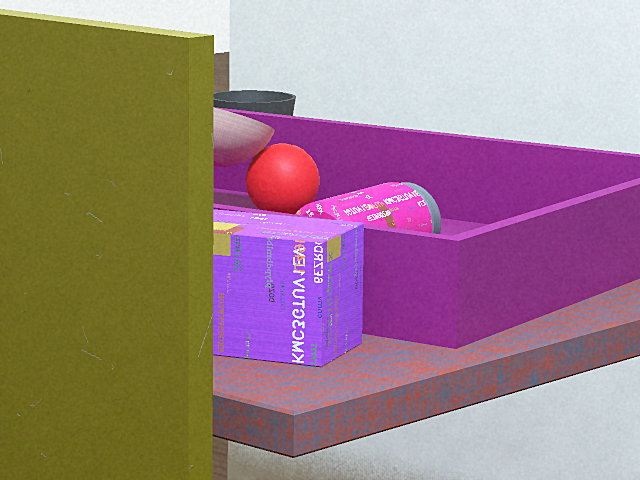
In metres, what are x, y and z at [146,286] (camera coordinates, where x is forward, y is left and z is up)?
(1.465, 0.101, -0.027)

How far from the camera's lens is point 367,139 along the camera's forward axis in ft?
7.15

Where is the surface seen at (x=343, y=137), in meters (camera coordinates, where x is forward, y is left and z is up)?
(2.194, -0.021, 0.090)

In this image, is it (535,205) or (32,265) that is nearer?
(32,265)

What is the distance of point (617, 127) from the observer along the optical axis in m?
2.50

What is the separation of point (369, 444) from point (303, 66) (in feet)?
1.40

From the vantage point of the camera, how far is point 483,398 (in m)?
1.68

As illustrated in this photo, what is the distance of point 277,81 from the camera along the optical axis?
2810mm

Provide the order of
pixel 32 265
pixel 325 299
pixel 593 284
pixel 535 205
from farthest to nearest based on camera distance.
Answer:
pixel 535 205 → pixel 593 284 → pixel 325 299 → pixel 32 265

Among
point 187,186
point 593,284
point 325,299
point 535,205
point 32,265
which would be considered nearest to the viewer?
point 187,186

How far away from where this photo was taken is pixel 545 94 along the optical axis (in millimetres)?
2558

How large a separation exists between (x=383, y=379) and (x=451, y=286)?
0.11 metres

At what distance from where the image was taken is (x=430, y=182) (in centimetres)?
215.2

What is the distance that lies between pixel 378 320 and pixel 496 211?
1.337 ft

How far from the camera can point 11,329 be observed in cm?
155.4

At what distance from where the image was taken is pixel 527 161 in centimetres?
209.6

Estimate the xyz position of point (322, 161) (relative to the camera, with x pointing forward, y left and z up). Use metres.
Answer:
(2.210, -0.002, 0.069)

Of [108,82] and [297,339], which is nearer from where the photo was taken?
[108,82]

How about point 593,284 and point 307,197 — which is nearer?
point 593,284

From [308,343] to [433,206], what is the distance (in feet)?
1.06

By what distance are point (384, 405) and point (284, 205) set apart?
0.54 meters

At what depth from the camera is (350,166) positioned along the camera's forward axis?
2.19 meters

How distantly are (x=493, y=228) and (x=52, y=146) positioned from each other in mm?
365
